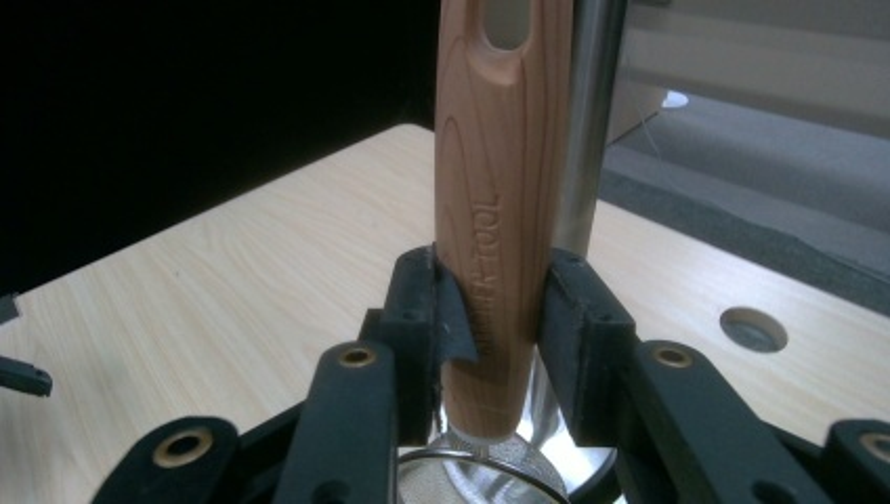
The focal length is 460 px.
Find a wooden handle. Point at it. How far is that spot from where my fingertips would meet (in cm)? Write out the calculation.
Where the fingertips would meet: at (480, 278), depth ≈ 11.2 cm
Wooden handle: at (502, 99), depth ≈ 7.6 cm
Ahead = object depth - fingertip depth = 7.6 - 11.2 = -3.6 cm
Right of the fingertips ≈ 0.1 cm
Down from the fingertips ≈ -3.2 cm
Distance = √(ahead² + right² + down²) = √((-3.6)² + 0.1² + (-3.2)²) = 4.8 cm
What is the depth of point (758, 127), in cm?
212.7
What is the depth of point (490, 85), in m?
0.076
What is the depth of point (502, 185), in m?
0.083
